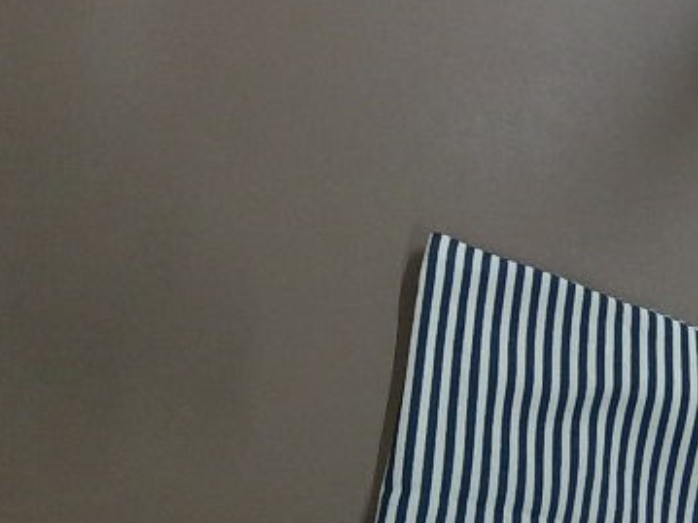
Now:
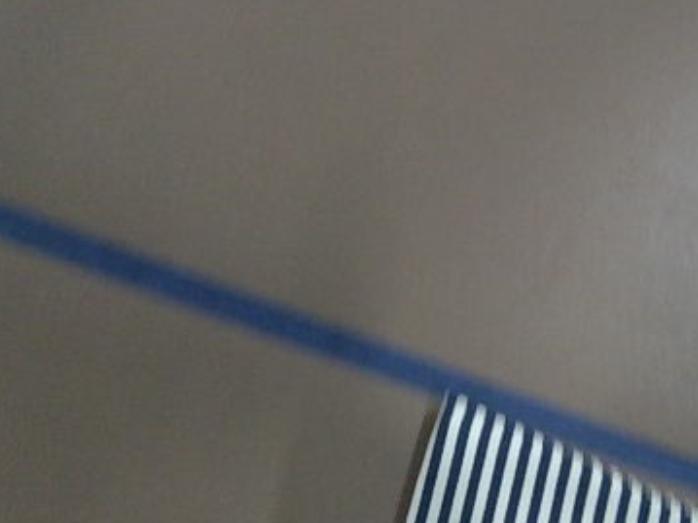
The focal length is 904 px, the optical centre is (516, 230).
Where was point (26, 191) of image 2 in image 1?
out of view
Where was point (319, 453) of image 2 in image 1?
out of view
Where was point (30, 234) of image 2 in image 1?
out of view
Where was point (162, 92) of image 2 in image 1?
out of view
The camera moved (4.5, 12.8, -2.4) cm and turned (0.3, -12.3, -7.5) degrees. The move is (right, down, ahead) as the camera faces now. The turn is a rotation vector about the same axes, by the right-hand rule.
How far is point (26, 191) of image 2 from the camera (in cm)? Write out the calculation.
Same point in image 1: out of view, so can't triangulate
Estimated depth ≈ 26.6 cm
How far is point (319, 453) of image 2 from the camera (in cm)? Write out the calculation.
Same point in image 1: out of view, so can't triangulate
Estimated depth ≈ 26.0 cm
